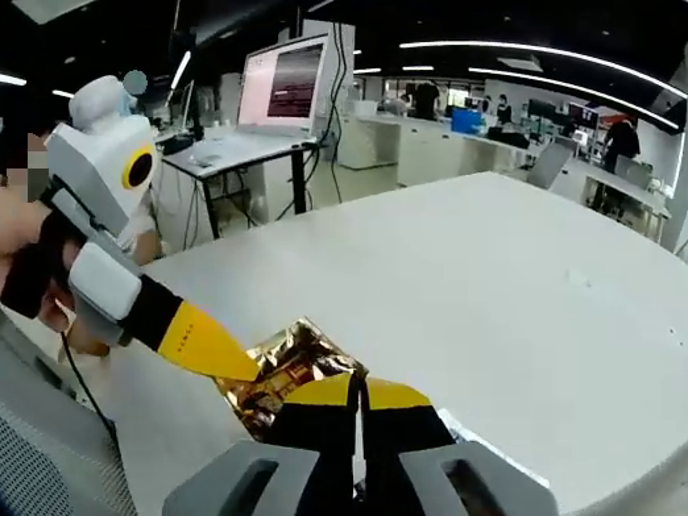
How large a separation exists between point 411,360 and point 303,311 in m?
0.13

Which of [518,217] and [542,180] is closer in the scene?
[518,217]

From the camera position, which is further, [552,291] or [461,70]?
[461,70]

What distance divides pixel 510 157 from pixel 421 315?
108.36 inches

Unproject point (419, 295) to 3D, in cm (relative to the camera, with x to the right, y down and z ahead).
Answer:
(9.0, 4.5, 32.5)

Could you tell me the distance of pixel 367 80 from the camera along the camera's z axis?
447.1 centimetres

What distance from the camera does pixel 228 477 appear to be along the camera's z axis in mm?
45

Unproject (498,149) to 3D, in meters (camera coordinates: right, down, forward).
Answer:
(1.520, -1.082, 2.308)

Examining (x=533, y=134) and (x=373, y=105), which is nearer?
(x=373, y=105)

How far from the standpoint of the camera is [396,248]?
1.392ft

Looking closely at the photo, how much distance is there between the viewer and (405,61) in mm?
4187

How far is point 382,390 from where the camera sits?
0.308 feet

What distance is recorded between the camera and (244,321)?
0.946 feet

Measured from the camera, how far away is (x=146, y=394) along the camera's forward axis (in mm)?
193

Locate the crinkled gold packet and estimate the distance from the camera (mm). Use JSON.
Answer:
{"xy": [287, 367], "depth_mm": 127}

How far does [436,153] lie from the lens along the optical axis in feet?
8.03

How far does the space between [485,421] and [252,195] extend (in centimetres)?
214.9

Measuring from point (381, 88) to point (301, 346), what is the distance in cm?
554.4
